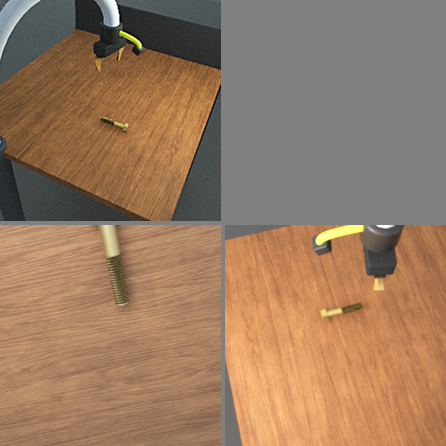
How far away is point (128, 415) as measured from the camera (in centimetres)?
43.3

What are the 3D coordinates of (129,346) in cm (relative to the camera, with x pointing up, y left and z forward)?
(-1.6, -2.6, 38.3)

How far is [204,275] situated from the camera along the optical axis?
0.348 meters

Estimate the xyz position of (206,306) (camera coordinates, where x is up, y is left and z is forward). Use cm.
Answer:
(3.9, -12.8, 36.5)

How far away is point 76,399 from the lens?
1.364 feet

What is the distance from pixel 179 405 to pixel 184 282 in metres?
0.196

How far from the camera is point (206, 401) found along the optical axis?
0.429m

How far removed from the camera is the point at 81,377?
400 millimetres

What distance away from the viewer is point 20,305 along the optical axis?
0.351 metres

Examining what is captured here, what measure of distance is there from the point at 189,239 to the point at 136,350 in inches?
6.29

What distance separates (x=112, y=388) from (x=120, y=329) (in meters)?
0.098

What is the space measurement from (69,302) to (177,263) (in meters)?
0.145

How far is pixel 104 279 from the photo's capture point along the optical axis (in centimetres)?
34.3

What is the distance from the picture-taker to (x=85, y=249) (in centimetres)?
32.7

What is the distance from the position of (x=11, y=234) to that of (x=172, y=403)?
331 mm

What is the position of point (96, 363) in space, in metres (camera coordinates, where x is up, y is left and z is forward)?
(-0.040, 0.020, 0.391)

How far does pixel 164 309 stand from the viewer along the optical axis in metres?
0.363
